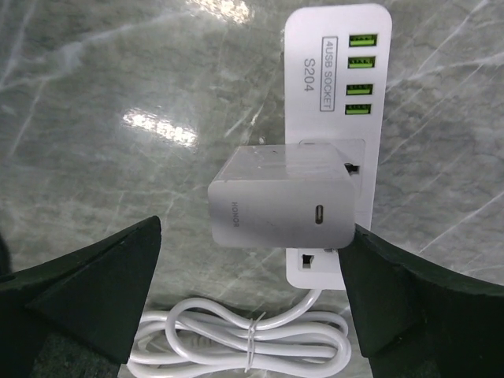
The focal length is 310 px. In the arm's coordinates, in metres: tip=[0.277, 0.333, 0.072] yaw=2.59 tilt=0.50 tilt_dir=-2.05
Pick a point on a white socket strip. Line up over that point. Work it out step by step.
White socket strip: at (336, 45)
Where the gripper would land: (254, 182)
Offset right in the picture ~ 0.041 m
Offset up in the picture ~ 0.080 m
Picture right, in the arm's axes = (cos(yaw), sin(yaw)) = (cos(2.59), sin(2.59)) = (-0.852, 0.524)
Picture up, in the arm's axes = (-sin(yaw), cos(yaw)) = (-0.524, -0.852)
Move = offset right * picture right + offset up * picture up = 0.041 * (-0.852, 0.524) + 0.080 * (-0.524, -0.852) = (-0.077, -0.047) m
Goal = tip + move = (0.277, 0.333) + (-0.077, -0.047) = (0.200, 0.286) m
Distance to move = sqrt((-0.077)**2 + (-0.047)**2) = 0.090 m
Lined up to begin with (within 0.02 m)? 0.090 >= 0.02, so no
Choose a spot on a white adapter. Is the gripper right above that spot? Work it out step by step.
White adapter: at (277, 196)
Where the gripper would land: (254, 182)
Offset right in the picture ~ 0.015 m
Offset up in the picture ~ 0.028 m (measured parallel to the ground, though from here the point appears below the landing spot)
Picture right, in the arm's axes = (cos(yaw), sin(yaw)) = (cos(2.59), sin(2.59)) = (-0.852, 0.524)
Picture up, in the arm's axes = (-sin(yaw), cos(yaw)) = (-0.524, -0.852)
Move = offset right * picture right + offset up * picture up = 0.015 * (-0.852, 0.524) + 0.028 * (-0.524, -0.852) = (-0.027, -0.016) m
Goal = tip + move = (0.277, 0.333) + (-0.027, -0.016) = (0.250, 0.317) m
Distance to move = sqrt((-0.027)**2 + (-0.016)**2) = 0.031 m
Lined up (within 0.02 m)? 0.031 >= 0.02, so no
